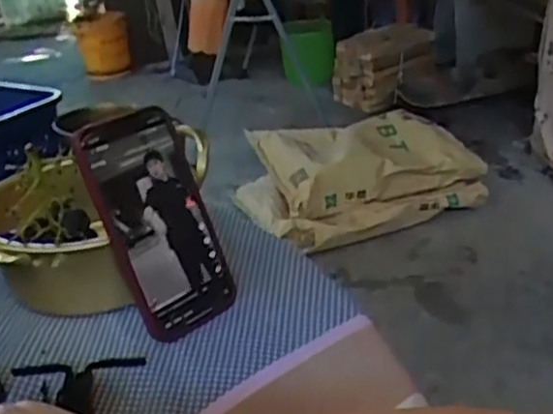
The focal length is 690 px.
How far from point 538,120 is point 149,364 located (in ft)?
8.228

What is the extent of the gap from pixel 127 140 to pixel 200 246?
0.095m

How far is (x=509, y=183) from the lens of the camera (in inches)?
96.21

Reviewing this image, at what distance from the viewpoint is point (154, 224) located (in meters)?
0.504

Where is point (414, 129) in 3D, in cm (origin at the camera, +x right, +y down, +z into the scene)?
(50.5, -28.4, 249.8)

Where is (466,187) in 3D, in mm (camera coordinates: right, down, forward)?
(658, -69, 2364)

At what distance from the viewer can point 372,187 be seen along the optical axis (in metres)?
2.259

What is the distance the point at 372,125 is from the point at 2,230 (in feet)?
7.292

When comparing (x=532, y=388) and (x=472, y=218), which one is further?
(x=472, y=218)

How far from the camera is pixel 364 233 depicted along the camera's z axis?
2.197m

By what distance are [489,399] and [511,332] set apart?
0.175m

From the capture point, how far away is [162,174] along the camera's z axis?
1.679 ft

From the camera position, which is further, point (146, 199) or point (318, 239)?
point (318, 239)

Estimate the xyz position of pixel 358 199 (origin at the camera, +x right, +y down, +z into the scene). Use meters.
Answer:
(0.275, -0.024, 2.299)

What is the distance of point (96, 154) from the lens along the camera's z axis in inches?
18.96

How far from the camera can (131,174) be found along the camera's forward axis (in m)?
0.496

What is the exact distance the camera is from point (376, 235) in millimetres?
2214

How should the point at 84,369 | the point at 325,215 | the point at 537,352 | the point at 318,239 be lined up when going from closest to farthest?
the point at 84,369 < the point at 537,352 < the point at 318,239 < the point at 325,215

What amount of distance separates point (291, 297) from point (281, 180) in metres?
1.788

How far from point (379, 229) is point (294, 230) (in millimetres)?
278

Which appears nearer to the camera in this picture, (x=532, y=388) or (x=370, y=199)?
(x=532, y=388)

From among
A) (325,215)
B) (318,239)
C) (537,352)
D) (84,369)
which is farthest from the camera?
(325,215)

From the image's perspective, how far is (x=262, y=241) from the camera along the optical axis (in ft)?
1.991
